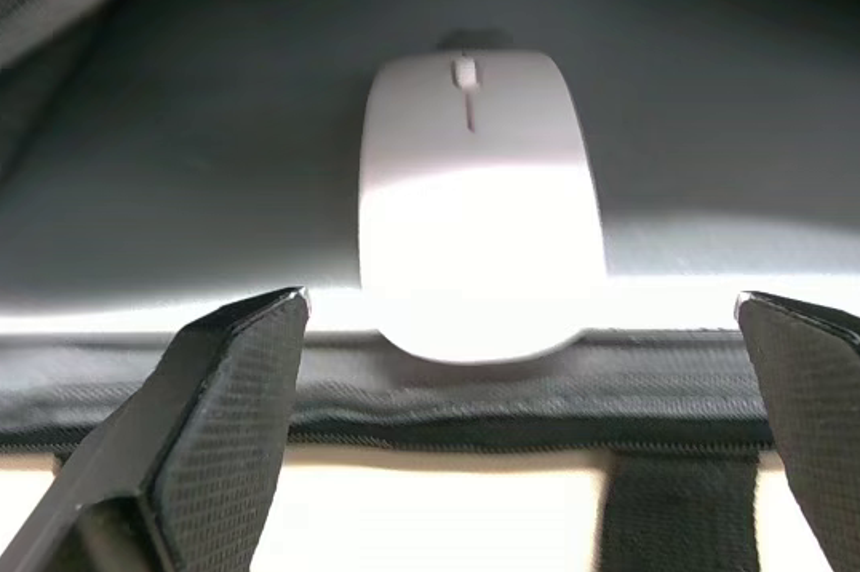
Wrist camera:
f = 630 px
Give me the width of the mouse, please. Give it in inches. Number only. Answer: 2.0
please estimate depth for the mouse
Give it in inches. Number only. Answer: 5.3
